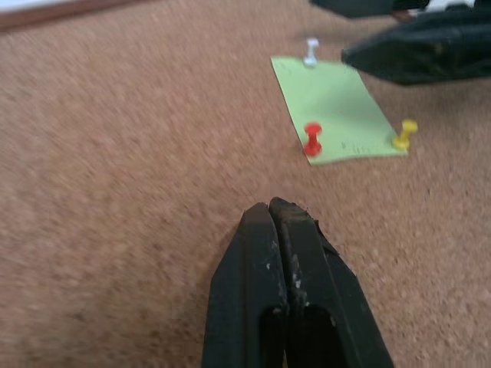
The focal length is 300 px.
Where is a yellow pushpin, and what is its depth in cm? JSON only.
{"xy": [404, 135], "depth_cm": 13.9}
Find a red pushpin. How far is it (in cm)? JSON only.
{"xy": [311, 138], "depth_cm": 12.3}
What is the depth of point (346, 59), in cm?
12.1
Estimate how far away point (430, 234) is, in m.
0.115
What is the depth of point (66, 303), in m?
0.082
